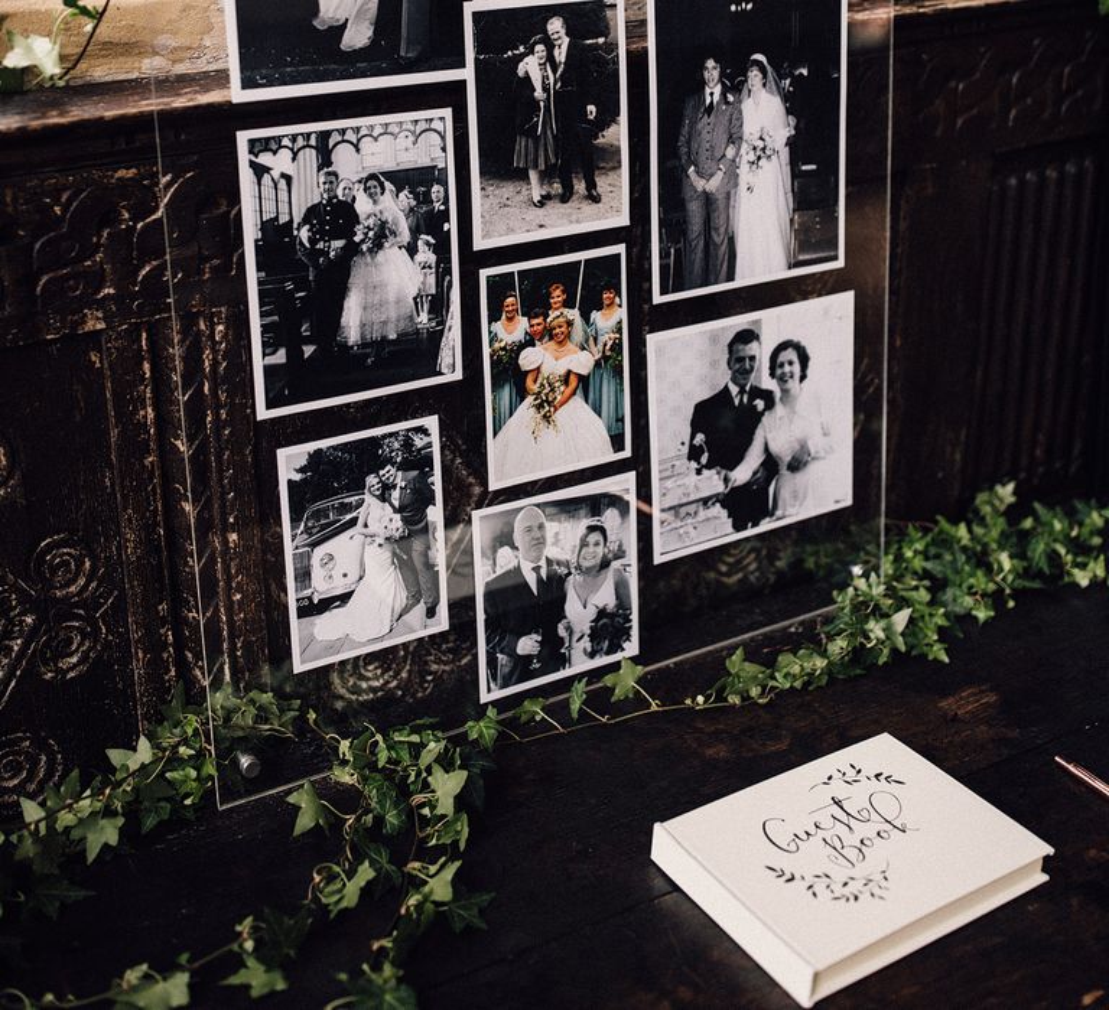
How far is the black and white photograph near (348, 260) from where the picture was taken? Answer in m.
1.4m

Is the black and white photograph near (348, 260) small enough across to fit a 0.1m opening?
no

